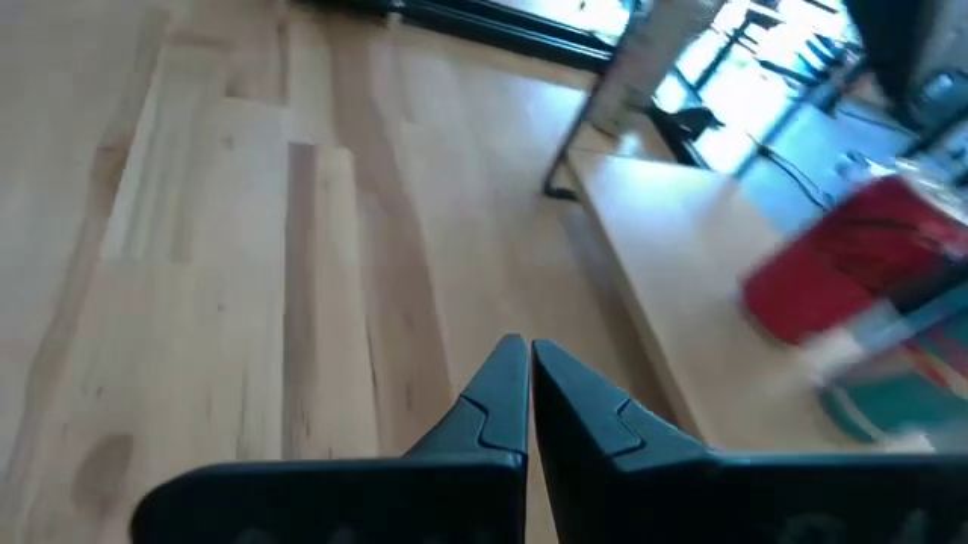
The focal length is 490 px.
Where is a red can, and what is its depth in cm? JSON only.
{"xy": [888, 239], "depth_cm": 27.1}
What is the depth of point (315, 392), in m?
0.25
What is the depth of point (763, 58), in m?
3.93
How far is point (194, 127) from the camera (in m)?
0.32
